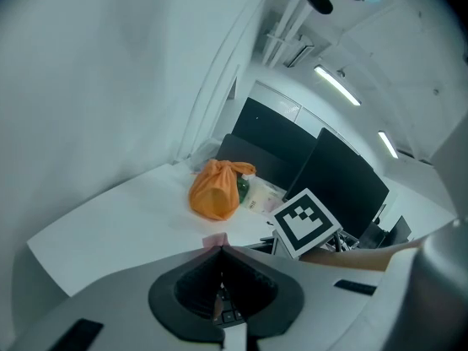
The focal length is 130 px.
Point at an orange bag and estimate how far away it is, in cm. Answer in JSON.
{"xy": [214, 198], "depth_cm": 34.7}
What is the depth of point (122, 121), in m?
0.27
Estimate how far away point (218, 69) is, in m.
0.73
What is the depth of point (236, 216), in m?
0.46
